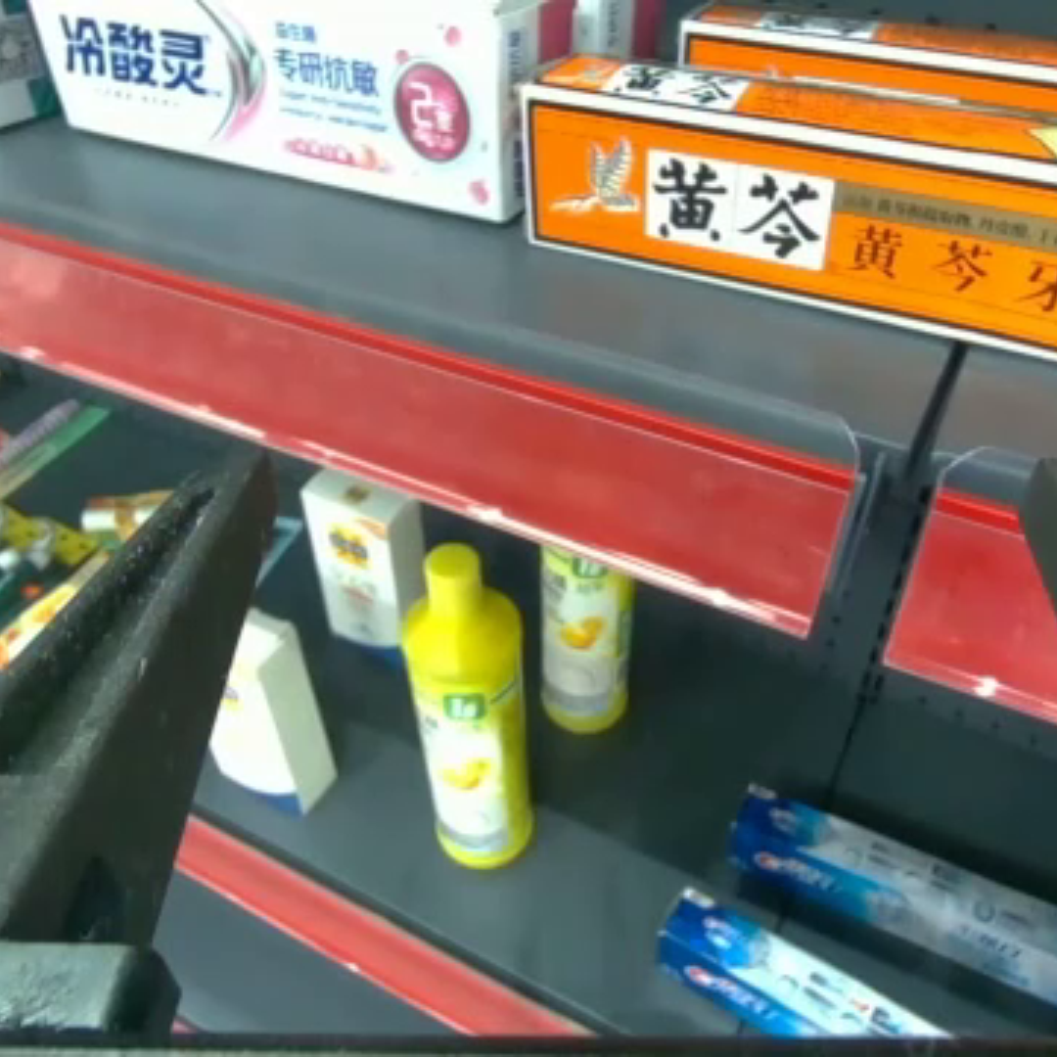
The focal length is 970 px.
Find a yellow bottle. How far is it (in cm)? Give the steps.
Position in the image: (465, 620)
Edges: (419, 709), (524, 702)
Size in pixels = √((524 - 419)² + (709 - 702)²) = 105 px
True size ≈ 5.3 cm
Distance from the camera = focal length × true size / size in pixels = 970 × 5.3 / 105 = 49.0 cm
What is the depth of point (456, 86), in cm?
28.1
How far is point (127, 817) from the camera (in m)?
0.087
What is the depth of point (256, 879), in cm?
60.0
